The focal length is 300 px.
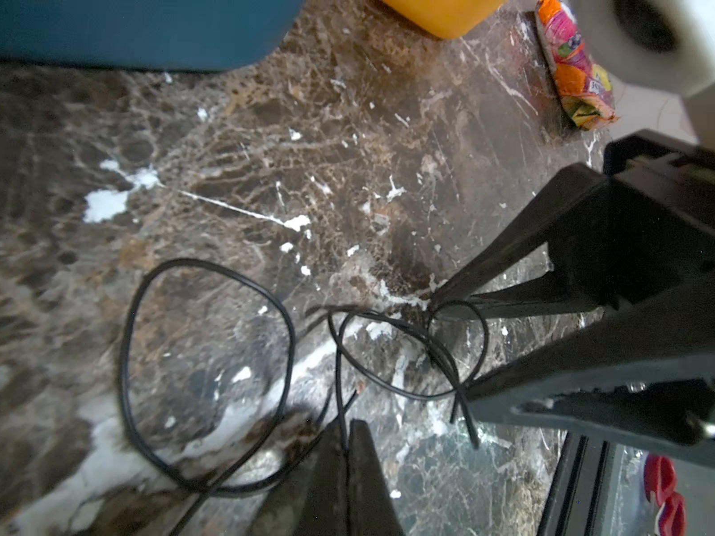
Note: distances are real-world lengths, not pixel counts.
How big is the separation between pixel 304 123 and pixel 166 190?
6.0cm

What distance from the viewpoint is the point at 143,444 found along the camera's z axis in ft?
0.237

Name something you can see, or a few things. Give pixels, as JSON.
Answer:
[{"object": "loose black cable", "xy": [292, 342]}]

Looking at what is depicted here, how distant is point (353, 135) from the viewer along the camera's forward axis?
0.449 ft

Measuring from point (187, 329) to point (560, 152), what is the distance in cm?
35.7

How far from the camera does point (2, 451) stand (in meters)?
0.059

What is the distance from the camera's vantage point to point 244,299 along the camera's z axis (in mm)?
94

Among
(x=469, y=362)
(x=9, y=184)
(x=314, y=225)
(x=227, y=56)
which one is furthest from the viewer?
(x=469, y=362)

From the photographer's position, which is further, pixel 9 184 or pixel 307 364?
pixel 307 364

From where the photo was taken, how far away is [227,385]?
8.6cm

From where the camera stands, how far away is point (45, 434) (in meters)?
0.063

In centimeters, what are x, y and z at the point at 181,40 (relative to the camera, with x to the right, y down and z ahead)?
(-4.6, -5.5, 7.6)

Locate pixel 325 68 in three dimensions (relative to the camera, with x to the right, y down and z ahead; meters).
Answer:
(-0.015, -0.084, 0.134)

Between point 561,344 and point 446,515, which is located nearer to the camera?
point 561,344

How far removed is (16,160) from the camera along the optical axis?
0.068 metres

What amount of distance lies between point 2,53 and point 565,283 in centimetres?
19.8

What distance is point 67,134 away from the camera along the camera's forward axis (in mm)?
74

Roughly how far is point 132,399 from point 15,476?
22mm
